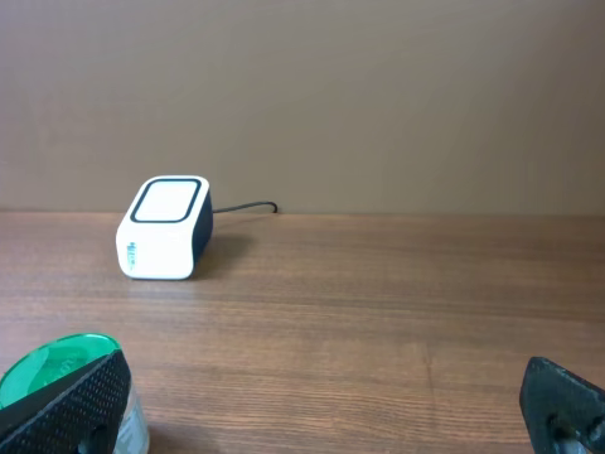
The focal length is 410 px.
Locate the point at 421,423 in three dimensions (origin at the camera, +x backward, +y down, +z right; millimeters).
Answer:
(-294, 144, 87)

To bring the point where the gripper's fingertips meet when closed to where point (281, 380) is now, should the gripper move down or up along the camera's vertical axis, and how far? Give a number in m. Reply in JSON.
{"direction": "down", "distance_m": 0.093}

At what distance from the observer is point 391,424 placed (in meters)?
0.295

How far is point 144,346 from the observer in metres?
0.389

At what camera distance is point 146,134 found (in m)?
0.621

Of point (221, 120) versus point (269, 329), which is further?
point (221, 120)

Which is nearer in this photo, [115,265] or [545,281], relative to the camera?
[545,281]

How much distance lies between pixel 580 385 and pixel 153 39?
2.018ft

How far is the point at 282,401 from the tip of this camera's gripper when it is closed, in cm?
24.8

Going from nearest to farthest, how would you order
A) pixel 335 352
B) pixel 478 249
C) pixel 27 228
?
pixel 335 352 → pixel 478 249 → pixel 27 228

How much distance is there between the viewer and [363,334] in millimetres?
385

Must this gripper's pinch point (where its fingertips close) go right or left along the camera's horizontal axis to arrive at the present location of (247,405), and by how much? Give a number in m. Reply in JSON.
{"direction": "left", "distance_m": 0.047}

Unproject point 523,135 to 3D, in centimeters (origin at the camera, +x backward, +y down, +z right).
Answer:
(-55.2, -12.8, 30.9)

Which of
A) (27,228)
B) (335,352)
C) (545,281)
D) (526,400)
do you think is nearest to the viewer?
(526,400)

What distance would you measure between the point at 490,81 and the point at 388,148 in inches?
6.27

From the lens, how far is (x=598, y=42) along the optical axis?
0.489 meters

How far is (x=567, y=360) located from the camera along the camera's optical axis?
340mm

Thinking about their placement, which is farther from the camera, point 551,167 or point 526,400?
point 551,167

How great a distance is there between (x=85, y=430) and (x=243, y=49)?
1.784 feet

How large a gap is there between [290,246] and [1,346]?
1.050 feet

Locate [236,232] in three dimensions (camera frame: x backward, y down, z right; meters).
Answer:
(-0.600, 0.008, -0.095)

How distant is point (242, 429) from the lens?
29.9cm

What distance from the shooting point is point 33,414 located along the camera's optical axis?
6.8 cm

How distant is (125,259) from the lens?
482 mm

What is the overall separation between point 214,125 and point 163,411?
1.331 ft

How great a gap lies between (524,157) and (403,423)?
438 mm

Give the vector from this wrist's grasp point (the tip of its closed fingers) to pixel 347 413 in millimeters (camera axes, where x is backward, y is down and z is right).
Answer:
(-212, 106, 29)
